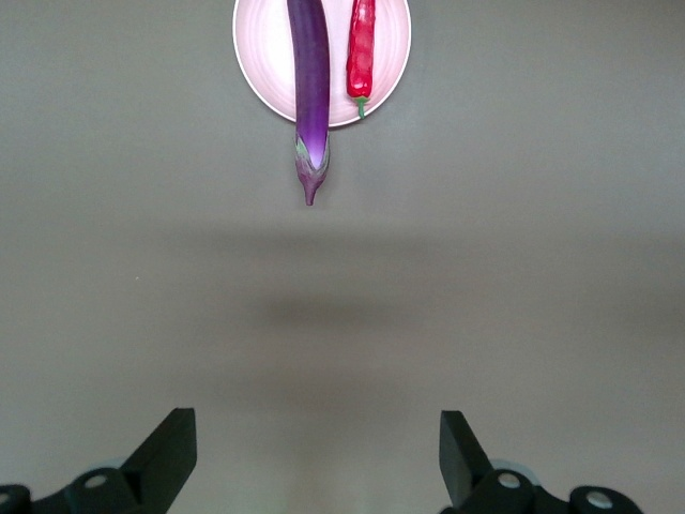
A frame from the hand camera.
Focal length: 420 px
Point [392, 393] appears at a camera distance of 59 cm.
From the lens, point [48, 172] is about 51 cm away.
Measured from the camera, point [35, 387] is 57 cm away.
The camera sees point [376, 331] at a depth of 57 cm.
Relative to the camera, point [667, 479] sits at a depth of 63 cm.
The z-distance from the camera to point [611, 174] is 52 cm.
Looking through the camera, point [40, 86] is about 48 cm away.
